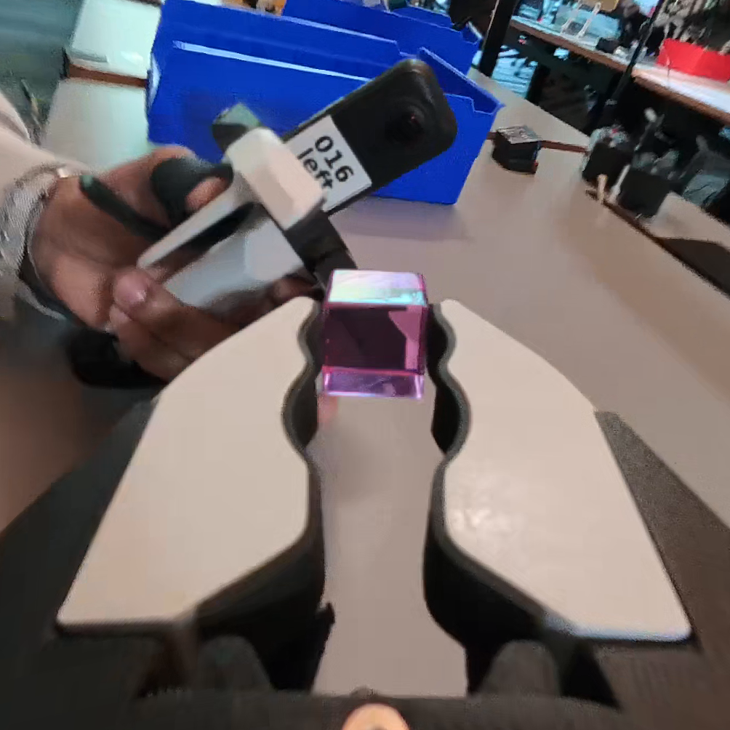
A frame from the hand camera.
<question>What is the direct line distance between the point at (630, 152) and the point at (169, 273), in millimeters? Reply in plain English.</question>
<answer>Measured in 3D, the distance from the point at (630, 152) to the point at (169, 273) is 679mm.</answer>
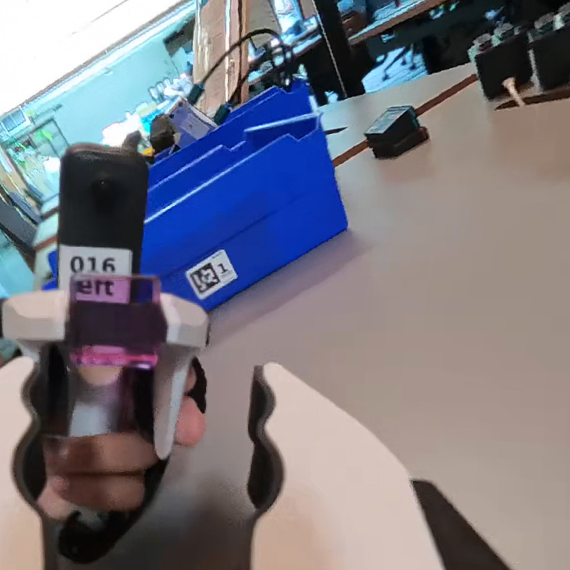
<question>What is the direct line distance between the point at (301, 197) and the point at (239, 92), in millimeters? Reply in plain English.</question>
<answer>Measured in 3D, the distance from the point at (301, 197) to the point at (239, 92) is 767mm.</answer>
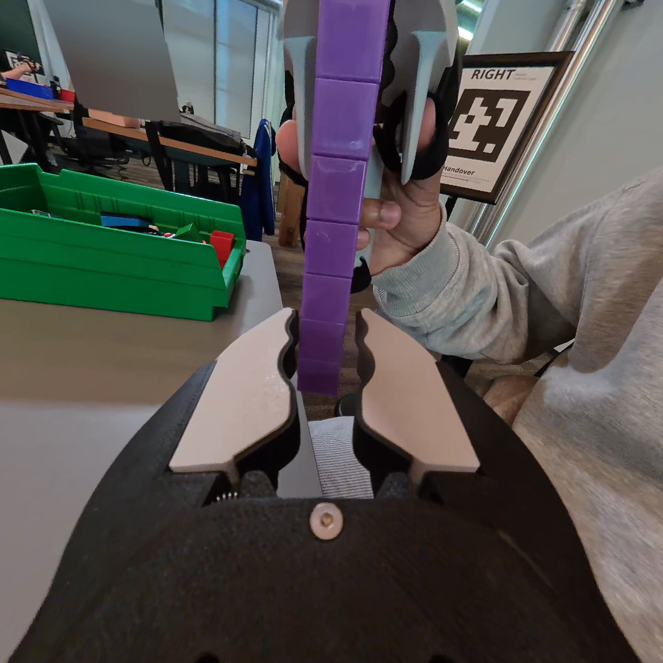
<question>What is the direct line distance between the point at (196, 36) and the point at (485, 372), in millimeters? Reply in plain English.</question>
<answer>Measured in 3D, the distance from the point at (196, 36) to the point at (485, 372) is 6924mm.</answer>
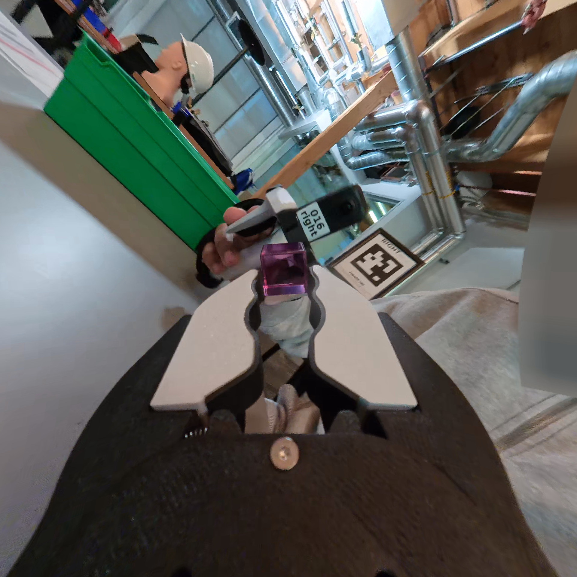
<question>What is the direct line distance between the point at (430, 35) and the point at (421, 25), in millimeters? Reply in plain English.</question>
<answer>Measured in 3D, the distance from the point at (430, 35) to the point at (421, 25) is 133mm.</answer>
